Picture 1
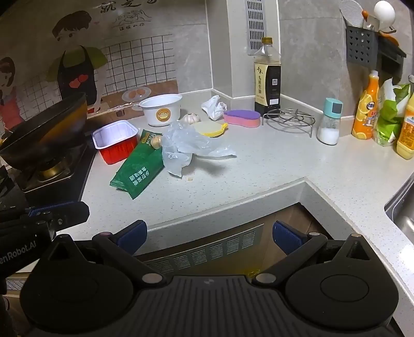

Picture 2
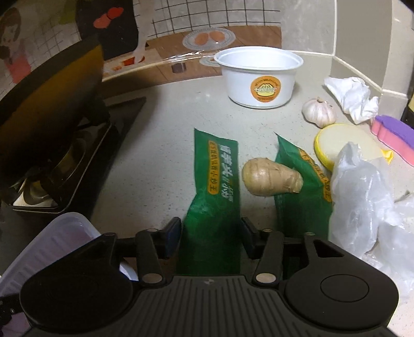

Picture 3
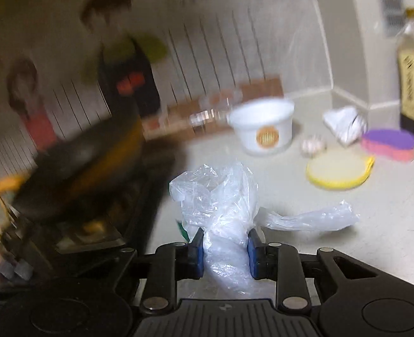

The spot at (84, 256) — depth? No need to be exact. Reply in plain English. 14 in or so.
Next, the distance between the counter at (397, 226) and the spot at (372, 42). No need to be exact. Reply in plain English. About 14 in.
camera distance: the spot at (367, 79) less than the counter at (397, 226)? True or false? false
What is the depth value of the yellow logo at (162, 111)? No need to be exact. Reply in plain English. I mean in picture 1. Roughly 22 in.
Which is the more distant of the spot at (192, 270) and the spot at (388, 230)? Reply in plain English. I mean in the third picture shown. The spot at (388, 230) is the farther one.
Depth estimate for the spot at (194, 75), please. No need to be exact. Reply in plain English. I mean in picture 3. Close to 23 in.
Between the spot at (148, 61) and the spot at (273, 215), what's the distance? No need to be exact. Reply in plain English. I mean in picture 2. Approximately 17 in.
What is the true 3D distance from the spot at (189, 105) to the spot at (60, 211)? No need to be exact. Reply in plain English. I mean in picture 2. My estimate is 11 in.
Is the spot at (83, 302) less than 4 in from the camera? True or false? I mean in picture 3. true
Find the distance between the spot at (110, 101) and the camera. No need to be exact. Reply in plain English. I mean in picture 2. Roughly 16 in.
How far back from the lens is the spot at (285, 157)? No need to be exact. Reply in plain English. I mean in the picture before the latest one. Around 7 in.
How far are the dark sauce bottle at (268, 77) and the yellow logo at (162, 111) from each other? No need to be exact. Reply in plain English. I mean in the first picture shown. The distance is about 13 in.
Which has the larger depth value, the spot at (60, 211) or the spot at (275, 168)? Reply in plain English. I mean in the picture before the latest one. My answer is the spot at (60, 211).
